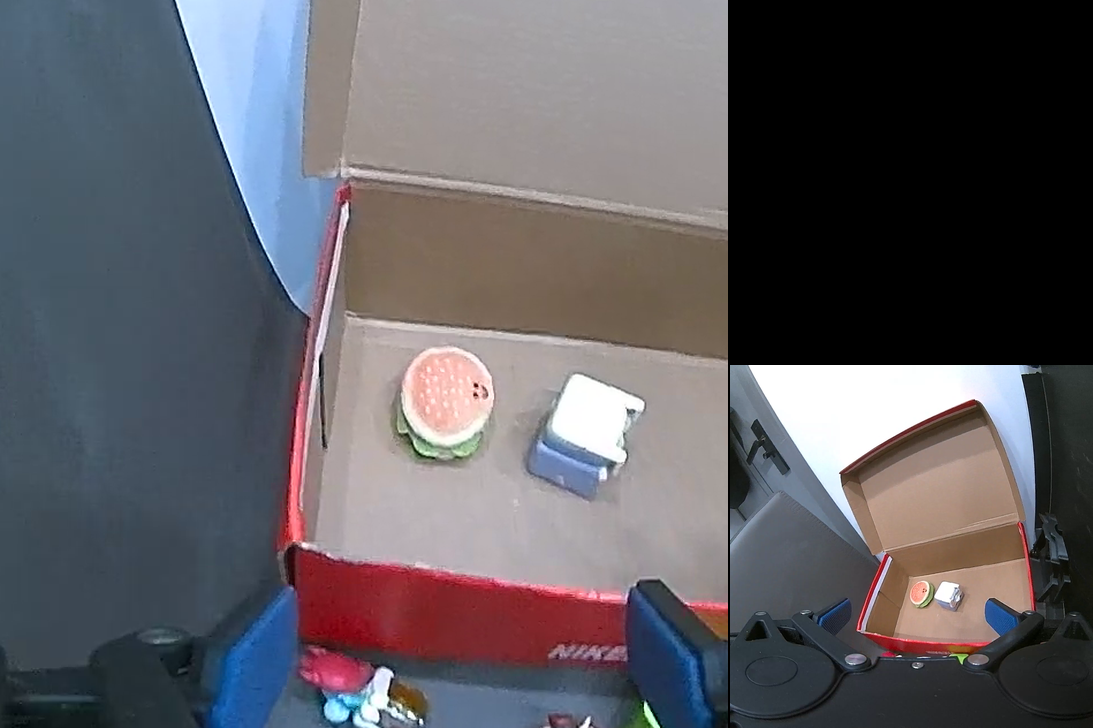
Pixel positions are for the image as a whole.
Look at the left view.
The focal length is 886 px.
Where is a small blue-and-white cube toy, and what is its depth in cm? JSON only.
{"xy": [586, 439], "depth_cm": 44.6}
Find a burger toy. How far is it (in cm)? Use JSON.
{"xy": [446, 407], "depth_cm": 46.1}
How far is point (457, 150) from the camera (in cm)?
43.1
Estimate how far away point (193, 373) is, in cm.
37.2
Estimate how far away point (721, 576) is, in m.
0.47
